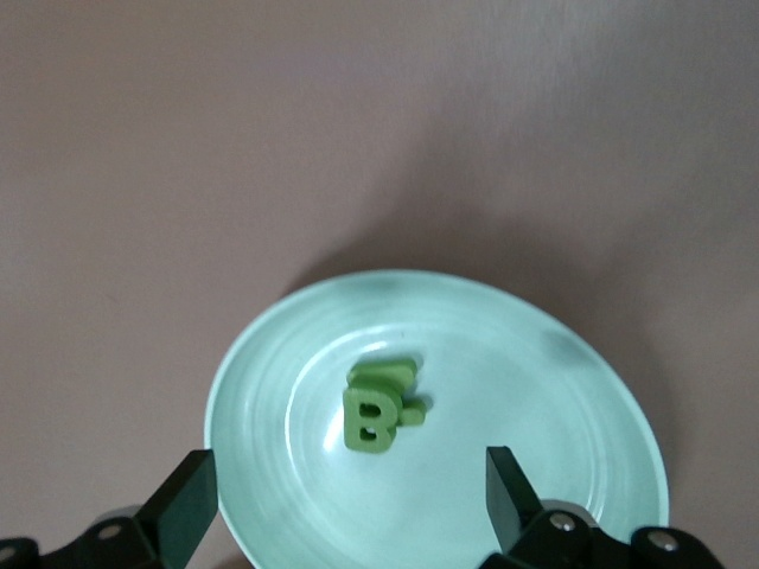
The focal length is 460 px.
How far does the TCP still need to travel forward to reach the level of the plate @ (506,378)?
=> around 3.1 centimeters
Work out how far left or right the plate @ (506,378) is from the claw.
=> right by 6.4 centimeters
